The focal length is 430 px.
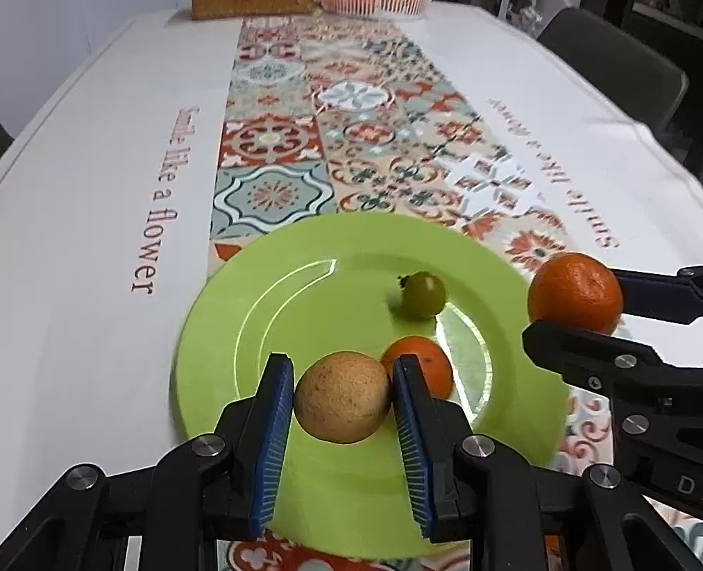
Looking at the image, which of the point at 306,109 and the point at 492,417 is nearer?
the point at 492,417

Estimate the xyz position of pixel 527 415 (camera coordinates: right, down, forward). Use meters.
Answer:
(0.095, 0.071, 0.211)

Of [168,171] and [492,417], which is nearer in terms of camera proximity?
[492,417]

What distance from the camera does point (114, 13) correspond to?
4.353ft

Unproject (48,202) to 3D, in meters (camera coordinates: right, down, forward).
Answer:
(-0.288, -0.075, 0.326)

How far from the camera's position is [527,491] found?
67mm

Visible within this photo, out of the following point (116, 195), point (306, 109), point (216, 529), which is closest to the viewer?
point (216, 529)

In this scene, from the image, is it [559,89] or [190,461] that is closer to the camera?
[190,461]

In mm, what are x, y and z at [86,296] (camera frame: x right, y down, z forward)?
(-188, 11, 262)

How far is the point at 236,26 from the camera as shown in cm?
67.6

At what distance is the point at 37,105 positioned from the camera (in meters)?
1.036

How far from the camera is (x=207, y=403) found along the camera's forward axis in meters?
0.203

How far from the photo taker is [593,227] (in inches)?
13.42

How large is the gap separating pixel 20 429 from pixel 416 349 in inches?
9.49

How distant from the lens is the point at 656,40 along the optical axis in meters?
1.434

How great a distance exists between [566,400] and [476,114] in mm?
371

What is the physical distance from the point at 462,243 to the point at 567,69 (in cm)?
59.5

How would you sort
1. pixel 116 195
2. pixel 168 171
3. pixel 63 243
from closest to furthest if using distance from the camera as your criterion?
pixel 63 243 → pixel 116 195 → pixel 168 171

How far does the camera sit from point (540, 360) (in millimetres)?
143

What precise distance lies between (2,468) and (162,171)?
28.8cm

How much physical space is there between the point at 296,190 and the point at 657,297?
281mm

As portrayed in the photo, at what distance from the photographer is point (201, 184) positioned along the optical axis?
34.7 cm

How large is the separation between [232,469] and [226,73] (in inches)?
22.05
